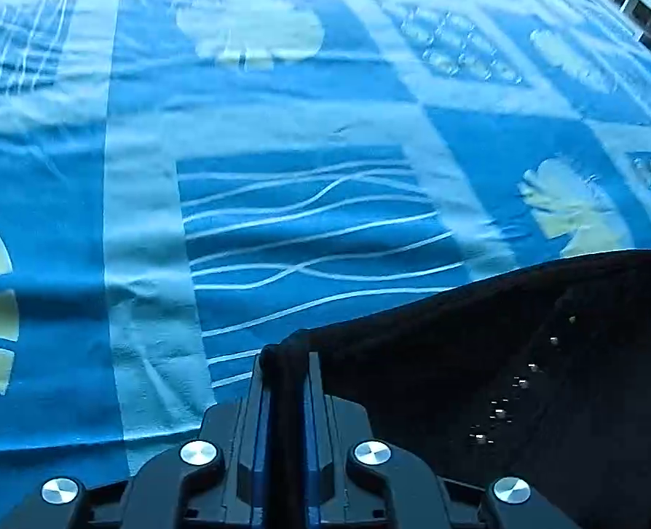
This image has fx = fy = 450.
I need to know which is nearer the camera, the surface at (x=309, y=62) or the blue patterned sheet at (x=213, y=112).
blue patterned sheet at (x=213, y=112)
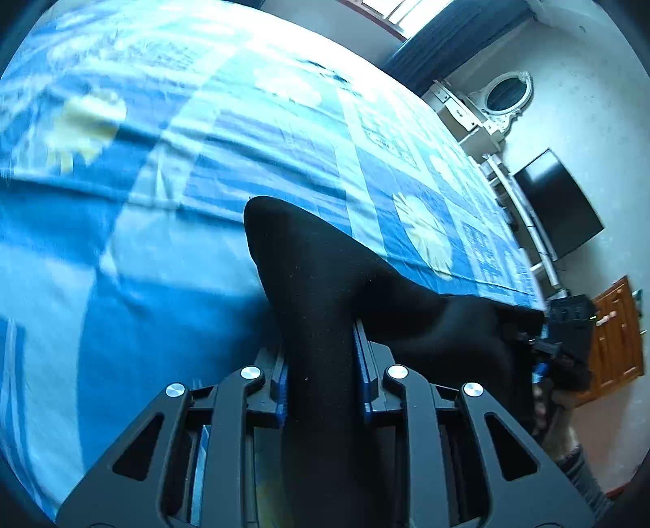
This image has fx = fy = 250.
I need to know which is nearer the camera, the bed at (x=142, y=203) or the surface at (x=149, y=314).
surface at (x=149, y=314)
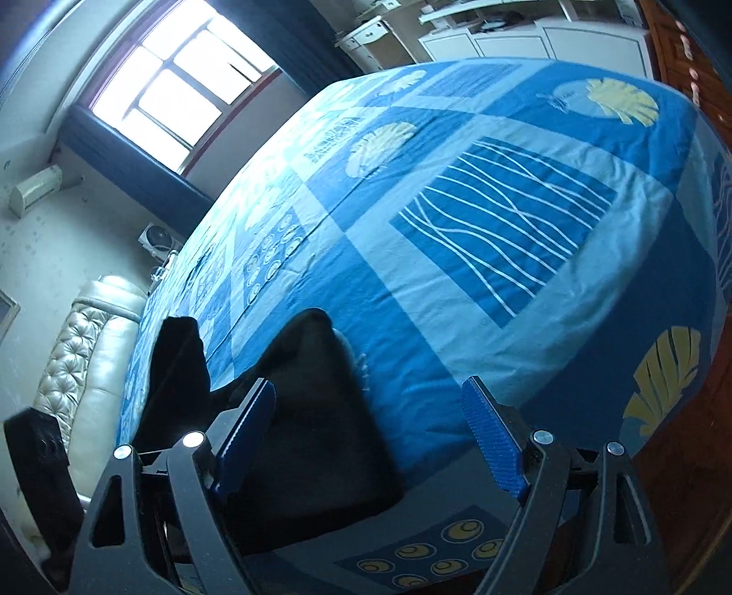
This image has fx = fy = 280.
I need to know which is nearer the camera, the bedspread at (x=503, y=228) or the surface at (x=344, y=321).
bedspread at (x=503, y=228)
